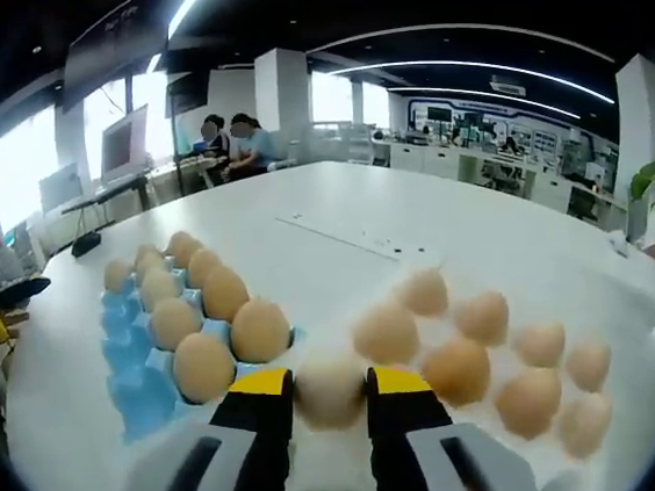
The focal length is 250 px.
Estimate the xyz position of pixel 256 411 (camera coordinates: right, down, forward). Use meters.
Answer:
(-0.028, 0.065, 0.077)

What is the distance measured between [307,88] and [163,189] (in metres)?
3.525

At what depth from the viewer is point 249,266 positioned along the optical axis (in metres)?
0.294

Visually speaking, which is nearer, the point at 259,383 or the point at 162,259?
the point at 259,383

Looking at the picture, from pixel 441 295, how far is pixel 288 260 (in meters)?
0.195

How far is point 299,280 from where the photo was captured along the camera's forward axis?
0.870 ft

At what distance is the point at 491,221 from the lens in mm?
416

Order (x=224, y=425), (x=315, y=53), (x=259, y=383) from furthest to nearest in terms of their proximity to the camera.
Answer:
1. (x=315, y=53)
2. (x=259, y=383)
3. (x=224, y=425)

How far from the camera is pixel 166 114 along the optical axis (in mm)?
1480

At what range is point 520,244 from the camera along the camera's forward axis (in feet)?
1.064

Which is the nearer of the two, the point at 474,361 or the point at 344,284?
the point at 474,361

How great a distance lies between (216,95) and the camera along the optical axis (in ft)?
12.645

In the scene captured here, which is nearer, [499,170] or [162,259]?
[162,259]

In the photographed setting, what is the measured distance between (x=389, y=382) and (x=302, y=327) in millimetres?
80

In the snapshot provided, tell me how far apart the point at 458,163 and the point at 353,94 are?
193.60 inches

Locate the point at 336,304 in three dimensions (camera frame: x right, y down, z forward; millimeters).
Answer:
(8, 56, 227)

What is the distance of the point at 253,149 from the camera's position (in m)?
2.162

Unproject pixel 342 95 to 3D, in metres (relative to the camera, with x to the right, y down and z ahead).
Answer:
(0.373, -3.987, 5.629)

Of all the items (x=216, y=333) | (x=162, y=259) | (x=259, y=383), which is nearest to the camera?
(x=259, y=383)

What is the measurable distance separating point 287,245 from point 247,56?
192.61 inches

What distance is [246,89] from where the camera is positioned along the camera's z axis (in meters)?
4.227

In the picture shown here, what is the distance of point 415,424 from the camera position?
58mm

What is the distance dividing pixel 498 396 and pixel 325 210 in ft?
1.367
